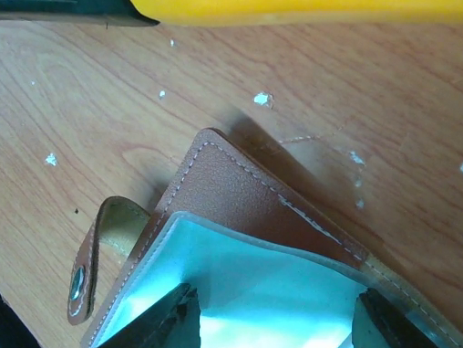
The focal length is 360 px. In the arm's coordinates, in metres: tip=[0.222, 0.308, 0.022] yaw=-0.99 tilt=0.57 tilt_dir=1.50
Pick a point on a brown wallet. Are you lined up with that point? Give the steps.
Brown wallet: pixel (220, 184)
Spot straight below the gripper: (293, 289)
Gap right in the image ≈ -0.024 m
Gap up in the image ≈ 0.029 m
Image right, in the arm's axes = (cos(yaw), sin(yaw)) = (cos(-0.99), sin(-0.99)) = (0.549, -0.836)
Image up, in the arm's axes = (-sin(yaw), cos(yaw)) = (0.836, 0.549)
Move = gap right × image right + gap up × image up = -0.024 × (0.549, -0.836) + 0.029 × (0.836, 0.549) = (0.011, 0.036) m
New position = tip + move = (0.222, 0.308) + (0.011, 0.036) = (0.233, 0.344) m
Distance to move = √(0.011² + 0.036²) = 0.038 m
Lined up (within 0.02 m)? 0.038 ≥ 0.02, so no
